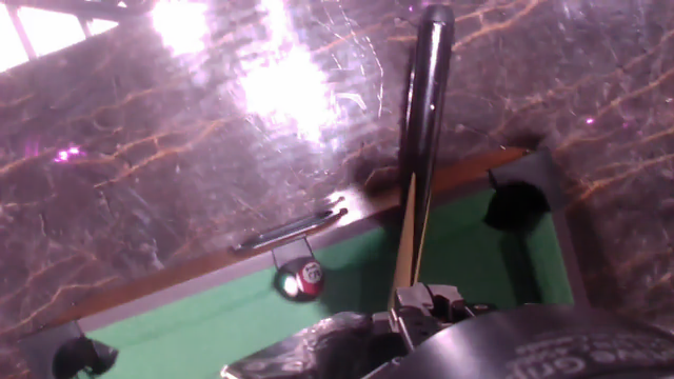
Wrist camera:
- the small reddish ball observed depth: 29.9 cm
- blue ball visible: nope
